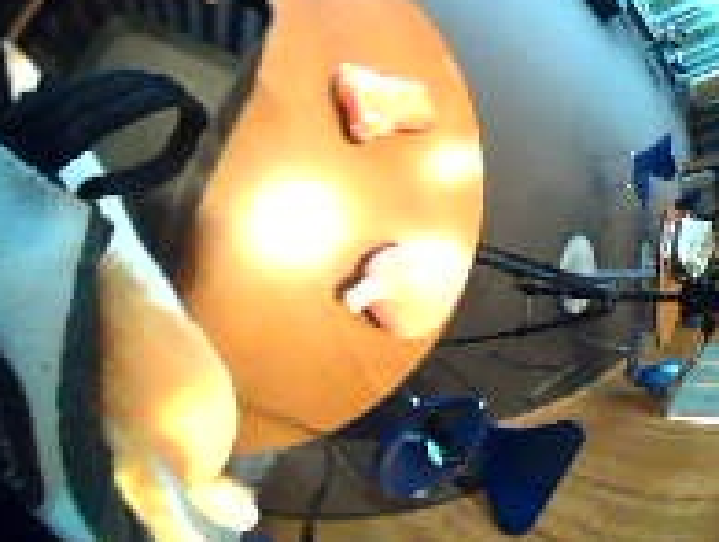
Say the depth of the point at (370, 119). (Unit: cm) 36.7 centimetres
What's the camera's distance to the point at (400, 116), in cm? 38.6 centimetres
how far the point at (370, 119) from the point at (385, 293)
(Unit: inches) 10.0 inches
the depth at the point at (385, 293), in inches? 15.4 inches
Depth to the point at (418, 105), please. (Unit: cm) 39.8 centimetres
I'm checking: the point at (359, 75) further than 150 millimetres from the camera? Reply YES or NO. YES
